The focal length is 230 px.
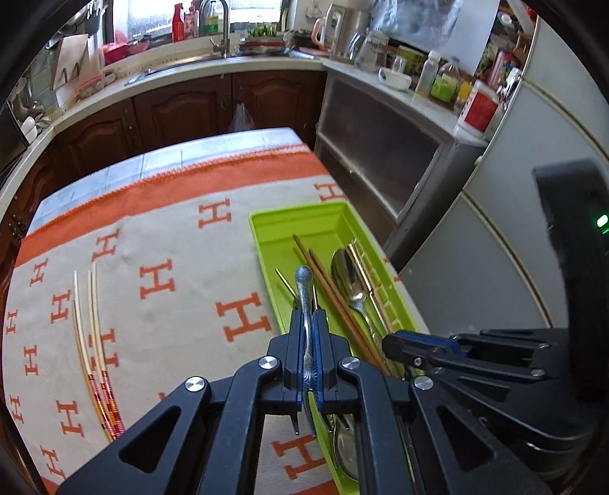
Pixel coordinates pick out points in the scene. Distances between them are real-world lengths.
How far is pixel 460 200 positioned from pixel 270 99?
760 mm

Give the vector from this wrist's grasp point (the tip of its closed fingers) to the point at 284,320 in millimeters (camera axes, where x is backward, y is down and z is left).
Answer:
(-96, 26, 19)

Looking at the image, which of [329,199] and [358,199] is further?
[358,199]

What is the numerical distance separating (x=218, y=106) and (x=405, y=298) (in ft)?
2.83

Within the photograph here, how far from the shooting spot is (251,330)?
0.716 ft

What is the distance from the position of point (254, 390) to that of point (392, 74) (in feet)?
2.54

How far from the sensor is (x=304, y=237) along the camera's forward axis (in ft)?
0.95

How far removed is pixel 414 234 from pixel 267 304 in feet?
1.93

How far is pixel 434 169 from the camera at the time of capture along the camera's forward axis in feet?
1.60

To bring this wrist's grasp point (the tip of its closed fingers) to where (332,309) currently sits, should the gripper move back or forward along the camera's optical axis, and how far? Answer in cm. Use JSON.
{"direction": "forward", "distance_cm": 10.6}

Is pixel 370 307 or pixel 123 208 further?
pixel 123 208

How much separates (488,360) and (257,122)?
0.98m

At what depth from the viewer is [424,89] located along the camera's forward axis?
55.9 centimetres

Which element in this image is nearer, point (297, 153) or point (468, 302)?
point (297, 153)

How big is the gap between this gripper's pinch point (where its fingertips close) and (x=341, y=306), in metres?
0.10

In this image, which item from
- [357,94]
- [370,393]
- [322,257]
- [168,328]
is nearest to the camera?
[370,393]

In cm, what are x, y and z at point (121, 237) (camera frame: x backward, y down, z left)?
(-25.5, -3.0, 25.5)

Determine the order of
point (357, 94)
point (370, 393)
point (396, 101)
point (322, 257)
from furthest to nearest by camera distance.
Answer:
point (357, 94)
point (396, 101)
point (322, 257)
point (370, 393)

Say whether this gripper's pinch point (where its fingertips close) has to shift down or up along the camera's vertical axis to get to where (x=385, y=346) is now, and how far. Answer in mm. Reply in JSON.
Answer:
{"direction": "down", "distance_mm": 27}

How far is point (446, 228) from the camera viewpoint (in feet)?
1.72

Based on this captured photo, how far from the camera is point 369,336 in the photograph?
0.23 meters

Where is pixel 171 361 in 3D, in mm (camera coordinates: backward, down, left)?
(-187, 100, 129)

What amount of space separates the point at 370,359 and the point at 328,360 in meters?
0.14

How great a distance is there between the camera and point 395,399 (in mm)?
64

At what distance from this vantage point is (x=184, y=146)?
397mm

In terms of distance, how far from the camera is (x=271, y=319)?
228 mm

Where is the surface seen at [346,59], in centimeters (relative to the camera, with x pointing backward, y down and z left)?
(-72.0, -84.8, -18.2)
